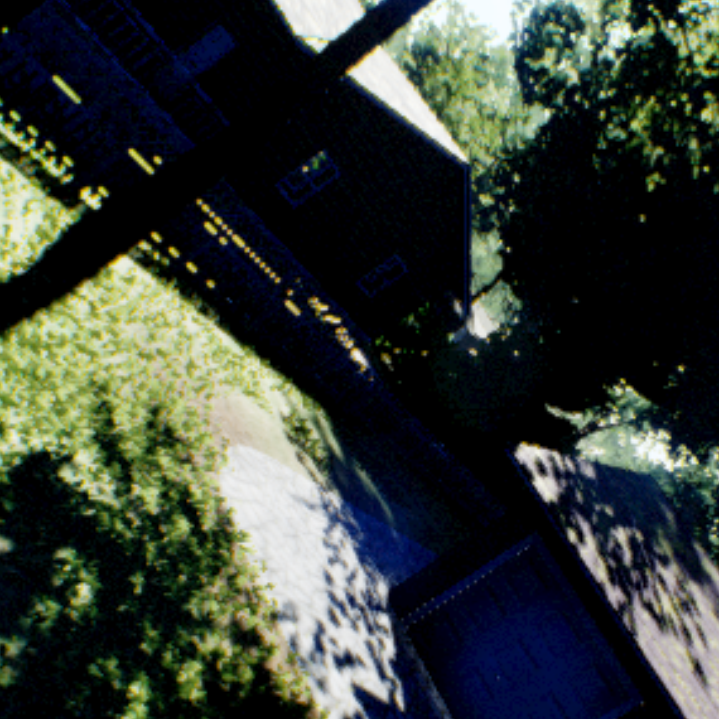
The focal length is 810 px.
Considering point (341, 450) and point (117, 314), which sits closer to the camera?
point (117, 314)

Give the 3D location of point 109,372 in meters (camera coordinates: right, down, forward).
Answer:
(-2.93, 0.26, 10.66)

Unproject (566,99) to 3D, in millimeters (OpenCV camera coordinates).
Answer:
(9629, -11494, 38067)

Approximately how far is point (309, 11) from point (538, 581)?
14.3 meters

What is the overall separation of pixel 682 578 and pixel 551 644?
3.55 metres

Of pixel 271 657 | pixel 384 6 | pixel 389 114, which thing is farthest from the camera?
pixel 389 114

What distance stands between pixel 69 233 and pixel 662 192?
29.1 m

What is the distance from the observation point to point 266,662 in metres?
8.96

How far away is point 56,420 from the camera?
8.85 meters

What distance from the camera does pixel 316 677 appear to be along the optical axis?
9.76 m

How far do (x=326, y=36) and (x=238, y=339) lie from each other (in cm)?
853

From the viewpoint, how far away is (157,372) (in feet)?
40.3

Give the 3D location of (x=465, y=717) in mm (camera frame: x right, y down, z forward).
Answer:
(1809, 6220, 13107)

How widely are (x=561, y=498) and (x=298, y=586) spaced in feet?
15.8

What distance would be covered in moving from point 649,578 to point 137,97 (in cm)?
1481

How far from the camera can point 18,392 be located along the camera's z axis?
8.57 meters

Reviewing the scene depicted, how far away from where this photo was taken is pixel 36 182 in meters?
13.1

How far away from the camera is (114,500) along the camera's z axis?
8587mm

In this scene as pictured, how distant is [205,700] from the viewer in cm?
740

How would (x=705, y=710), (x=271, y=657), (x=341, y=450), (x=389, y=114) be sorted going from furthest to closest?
(x=389, y=114)
(x=341, y=450)
(x=705, y=710)
(x=271, y=657)

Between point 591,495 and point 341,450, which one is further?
point 341,450

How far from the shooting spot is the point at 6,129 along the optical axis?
13644 mm

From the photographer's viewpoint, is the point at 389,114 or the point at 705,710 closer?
the point at 705,710
